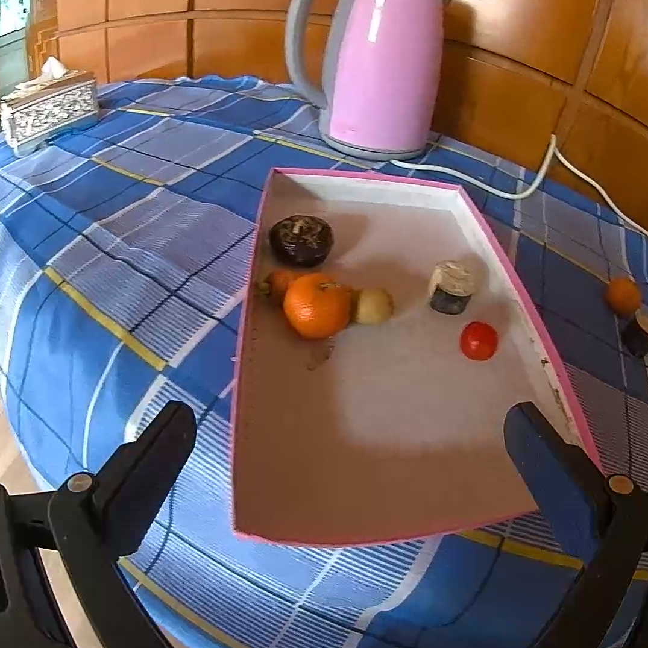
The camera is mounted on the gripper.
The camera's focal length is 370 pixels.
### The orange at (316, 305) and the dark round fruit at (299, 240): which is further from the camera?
It would be the dark round fruit.

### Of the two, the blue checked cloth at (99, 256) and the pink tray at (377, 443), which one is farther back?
The blue checked cloth, by depth.

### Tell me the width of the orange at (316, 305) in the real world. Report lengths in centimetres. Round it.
Maybe 4 cm.

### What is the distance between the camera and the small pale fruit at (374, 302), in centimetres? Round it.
I'd estimate 22 cm.

